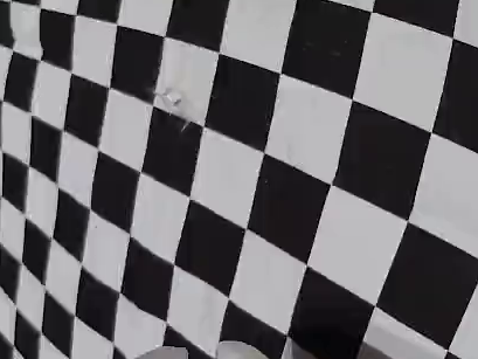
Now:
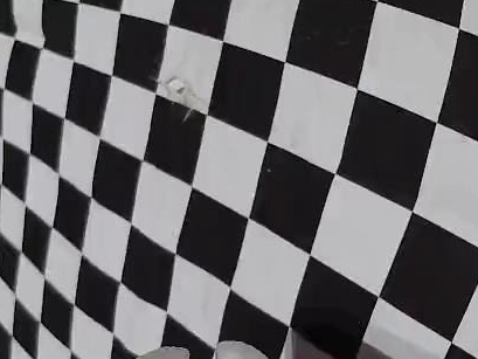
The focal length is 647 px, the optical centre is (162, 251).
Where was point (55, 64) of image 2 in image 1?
[53, 76]
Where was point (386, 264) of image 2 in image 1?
[382, 274]
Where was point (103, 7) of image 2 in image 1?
[100, 19]
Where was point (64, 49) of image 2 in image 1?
[62, 61]
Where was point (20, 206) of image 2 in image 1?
[20, 217]
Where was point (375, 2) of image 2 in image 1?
[369, 13]
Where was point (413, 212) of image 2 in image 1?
[408, 222]
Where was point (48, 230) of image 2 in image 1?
[48, 242]
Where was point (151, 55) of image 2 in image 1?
[148, 67]
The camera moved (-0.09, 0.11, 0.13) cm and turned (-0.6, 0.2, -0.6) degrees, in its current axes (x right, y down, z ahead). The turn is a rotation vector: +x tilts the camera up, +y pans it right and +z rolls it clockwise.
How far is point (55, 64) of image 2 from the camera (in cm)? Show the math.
In image 1: (53, 76)
Lens distortion: too large to triangulate
Depth ≈ 20.4 cm
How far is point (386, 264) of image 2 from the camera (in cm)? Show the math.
In image 1: (382, 274)
Lens distortion: too large to triangulate
Depth ≈ 13.0 cm
